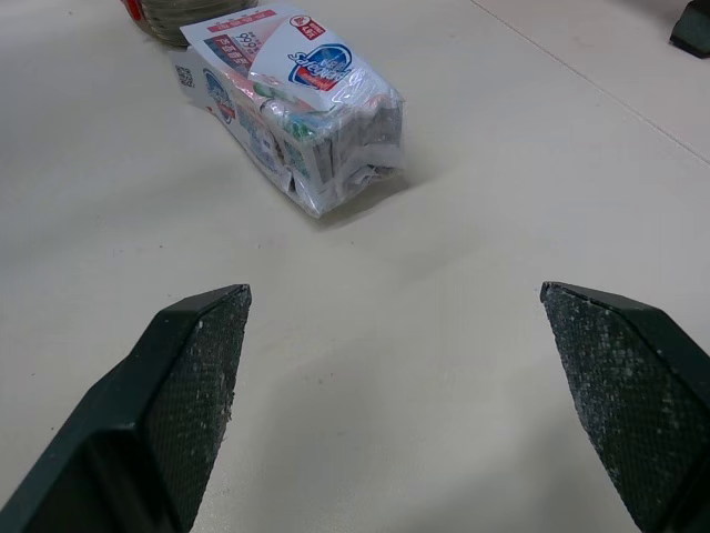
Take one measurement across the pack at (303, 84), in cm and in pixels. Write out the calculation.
Physical span ≈ 6.1 cm
Opposite edges: (242, 146), (345, 43)
Span in pixels = √((345 − 242)² + (146 − 43)²) = 146 px
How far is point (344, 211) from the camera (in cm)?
17.6
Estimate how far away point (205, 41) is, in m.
0.184
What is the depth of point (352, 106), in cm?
15.6
